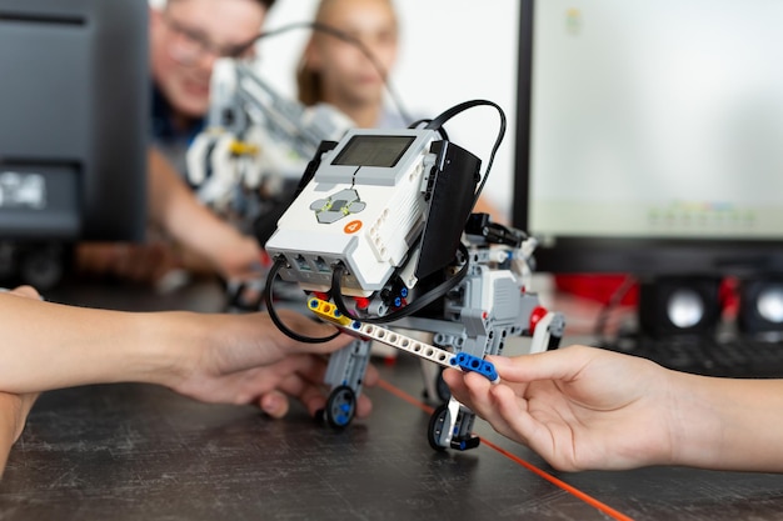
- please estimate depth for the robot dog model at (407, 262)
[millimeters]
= 790
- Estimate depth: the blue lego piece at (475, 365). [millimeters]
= 772
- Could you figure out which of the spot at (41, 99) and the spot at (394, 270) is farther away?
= spot at (41, 99)
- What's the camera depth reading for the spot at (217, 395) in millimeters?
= 937
